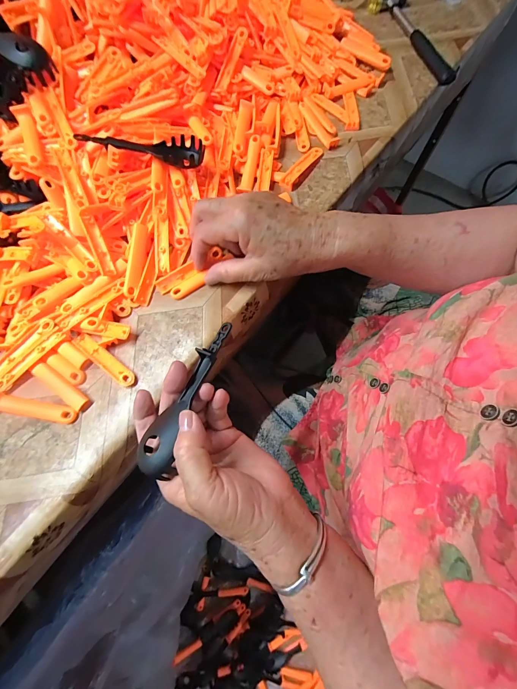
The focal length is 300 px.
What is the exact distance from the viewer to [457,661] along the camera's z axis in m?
0.154

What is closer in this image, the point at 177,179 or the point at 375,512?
the point at 375,512

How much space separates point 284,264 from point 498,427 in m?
0.193

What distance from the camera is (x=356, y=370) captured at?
330mm

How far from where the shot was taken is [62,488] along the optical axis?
24.7 centimetres

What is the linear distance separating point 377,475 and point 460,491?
5.7 cm

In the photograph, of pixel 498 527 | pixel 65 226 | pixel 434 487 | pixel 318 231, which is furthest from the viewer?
pixel 65 226

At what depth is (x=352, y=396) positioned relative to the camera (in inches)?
12.41

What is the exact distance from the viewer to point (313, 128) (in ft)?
1.297

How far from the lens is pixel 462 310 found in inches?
8.84

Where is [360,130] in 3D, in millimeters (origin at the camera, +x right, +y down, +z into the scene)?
(133, -281, 395)

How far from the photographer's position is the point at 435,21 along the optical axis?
489 millimetres

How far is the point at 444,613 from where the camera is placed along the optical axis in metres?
0.168

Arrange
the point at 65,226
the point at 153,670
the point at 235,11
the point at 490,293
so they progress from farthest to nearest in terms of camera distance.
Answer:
1. the point at 153,670
2. the point at 235,11
3. the point at 65,226
4. the point at 490,293

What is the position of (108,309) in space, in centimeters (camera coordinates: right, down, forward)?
(-14.6, -3.4, 29.4)

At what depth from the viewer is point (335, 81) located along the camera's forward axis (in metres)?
0.431

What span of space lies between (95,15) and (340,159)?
325 millimetres

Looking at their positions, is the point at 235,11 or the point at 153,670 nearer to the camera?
the point at 235,11

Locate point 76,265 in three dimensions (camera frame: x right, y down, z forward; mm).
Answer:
(-176, -77, 292)

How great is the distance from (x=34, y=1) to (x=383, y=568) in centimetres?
61.9

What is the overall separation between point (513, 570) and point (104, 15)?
60.3 centimetres

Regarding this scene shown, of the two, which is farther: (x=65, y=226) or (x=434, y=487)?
(x=65, y=226)

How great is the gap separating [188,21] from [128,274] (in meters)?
0.335
